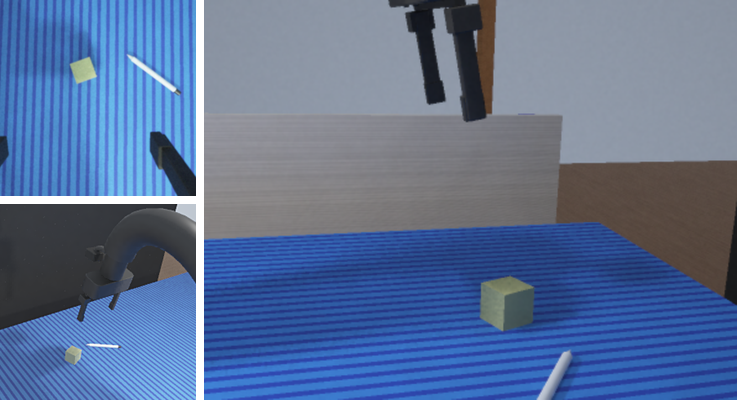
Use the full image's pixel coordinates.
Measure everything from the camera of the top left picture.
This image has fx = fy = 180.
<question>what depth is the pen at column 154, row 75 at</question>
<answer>0.333 m.</answer>
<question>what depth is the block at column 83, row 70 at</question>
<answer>0.305 m.</answer>
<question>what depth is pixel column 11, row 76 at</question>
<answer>0.344 m.</answer>
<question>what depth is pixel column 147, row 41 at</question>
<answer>0.333 m.</answer>
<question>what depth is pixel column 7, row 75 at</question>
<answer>0.344 m.</answer>
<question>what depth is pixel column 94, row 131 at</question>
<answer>0.357 m.</answer>
